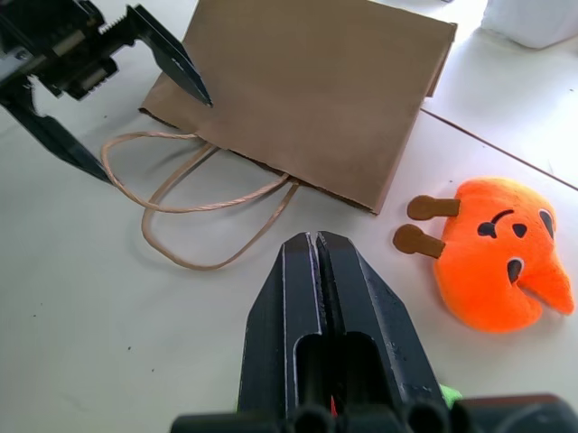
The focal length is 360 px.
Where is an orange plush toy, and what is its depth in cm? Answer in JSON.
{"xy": [494, 252], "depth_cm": 18.7}
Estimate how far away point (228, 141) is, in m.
0.26
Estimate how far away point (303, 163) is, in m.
0.25
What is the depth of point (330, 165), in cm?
24.6
